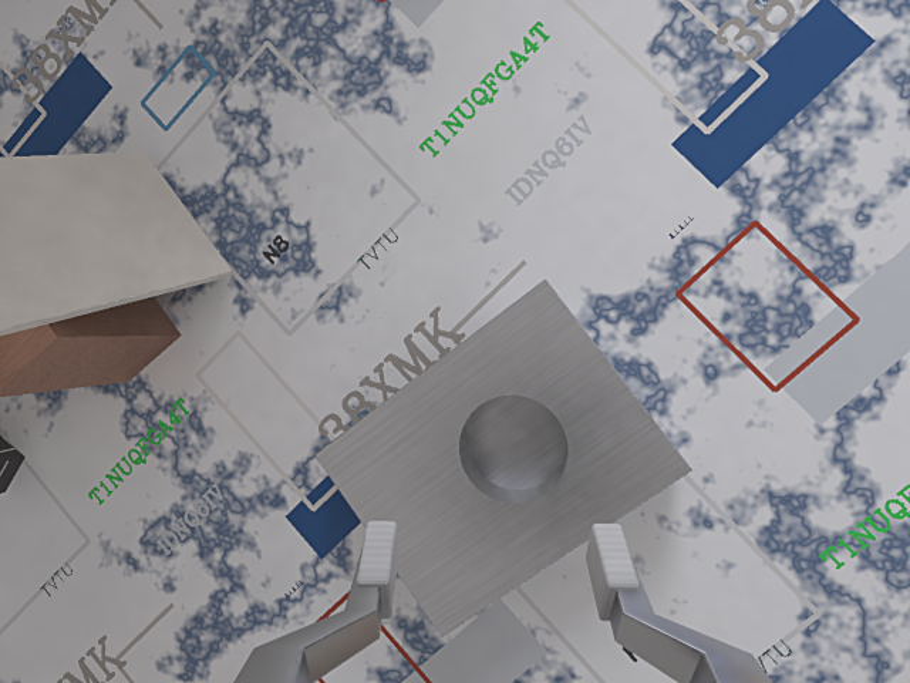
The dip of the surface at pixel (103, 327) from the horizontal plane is 90°.
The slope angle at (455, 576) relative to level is 0°.
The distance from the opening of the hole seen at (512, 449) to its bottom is 20 millimetres.
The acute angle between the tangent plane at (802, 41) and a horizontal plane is 0°.
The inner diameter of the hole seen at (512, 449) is 46 millimetres.
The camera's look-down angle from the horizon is 80°.
